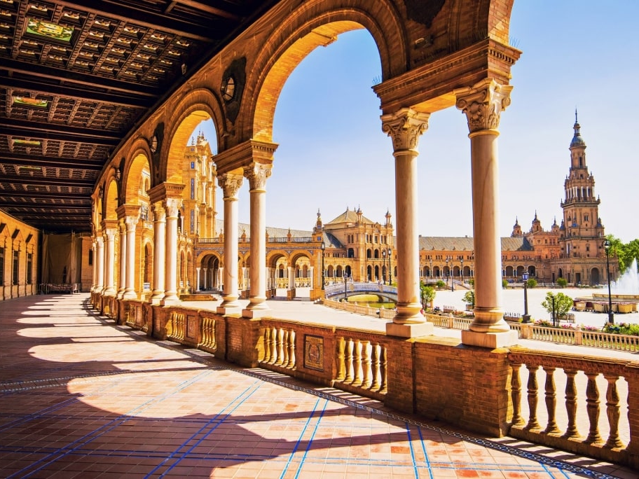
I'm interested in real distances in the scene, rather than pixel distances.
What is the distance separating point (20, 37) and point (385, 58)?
333 inches

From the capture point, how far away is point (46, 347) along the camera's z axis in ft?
38.0

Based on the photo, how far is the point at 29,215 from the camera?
119 ft

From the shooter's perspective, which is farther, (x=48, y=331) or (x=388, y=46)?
(x=48, y=331)

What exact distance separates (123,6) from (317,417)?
842 cm

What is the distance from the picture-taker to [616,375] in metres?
4.25

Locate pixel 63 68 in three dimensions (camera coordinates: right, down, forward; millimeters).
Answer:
(-6505, -4352, 12242)

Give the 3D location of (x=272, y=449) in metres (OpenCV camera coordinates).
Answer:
(-0.47, 2.08, 4.72)

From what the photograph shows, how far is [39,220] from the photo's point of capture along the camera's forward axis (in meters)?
39.9

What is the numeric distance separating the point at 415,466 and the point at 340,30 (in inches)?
271

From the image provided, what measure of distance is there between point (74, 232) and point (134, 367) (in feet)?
145

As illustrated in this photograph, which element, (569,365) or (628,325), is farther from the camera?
(628,325)

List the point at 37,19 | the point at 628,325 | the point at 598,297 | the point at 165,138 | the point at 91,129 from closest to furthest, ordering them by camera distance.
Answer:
the point at 37,19 → the point at 165,138 → the point at 91,129 → the point at 628,325 → the point at 598,297

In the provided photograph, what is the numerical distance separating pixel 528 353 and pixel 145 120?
14.0m

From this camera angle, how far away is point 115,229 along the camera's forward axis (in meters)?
22.4

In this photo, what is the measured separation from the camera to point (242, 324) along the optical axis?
9456 millimetres

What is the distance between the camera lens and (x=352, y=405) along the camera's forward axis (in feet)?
20.8

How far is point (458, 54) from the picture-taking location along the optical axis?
5549 mm

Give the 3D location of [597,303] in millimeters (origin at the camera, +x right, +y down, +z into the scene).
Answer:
(25962, 5996, 44172)

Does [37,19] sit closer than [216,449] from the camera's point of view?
No

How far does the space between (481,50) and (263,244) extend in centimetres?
597

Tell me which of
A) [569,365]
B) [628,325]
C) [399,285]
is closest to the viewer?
[569,365]

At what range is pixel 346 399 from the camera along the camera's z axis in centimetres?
656
